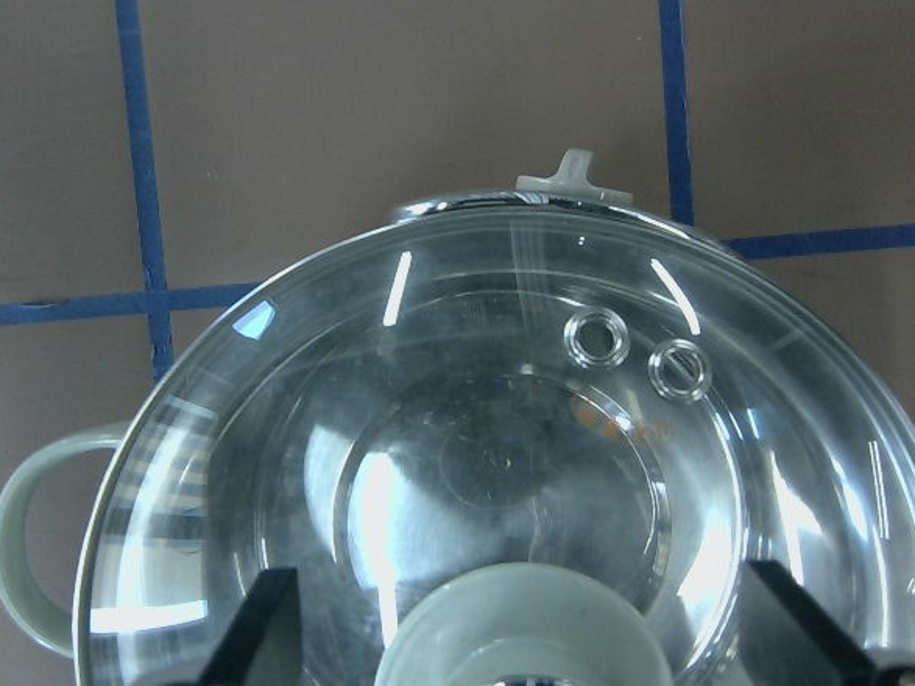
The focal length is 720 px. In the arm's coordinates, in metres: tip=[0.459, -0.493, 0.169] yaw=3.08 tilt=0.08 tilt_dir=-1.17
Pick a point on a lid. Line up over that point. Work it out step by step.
Lid: pixel (572, 388)
Where the gripper would land: (513, 560)
Offset right in the image ≈ 0.026 m
Offset up in the image ≈ 0.026 m
Image right, in the arm's axes = (cos(yaw), sin(yaw)) = (cos(3.08), sin(3.08)) = (-0.998, 0.062)
Image up, in the arm's axes = (-sin(yaw), cos(yaw)) = (-0.062, -0.998)
Move = offset right × image right + offset up × image up = 0.026 × (-0.998, 0.062) + 0.026 × (-0.062, -0.998) = (-0.028, -0.024) m
New position = tip + move = (0.459, -0.493) + (-0.028, -0.024) = (0.431, -0.517) m
Length of the move = √((-0.028)² + (-0.024)²) = 0.037 m
Lined up already (within 0.02 m)? 0.037 ≥ 0.02, so no
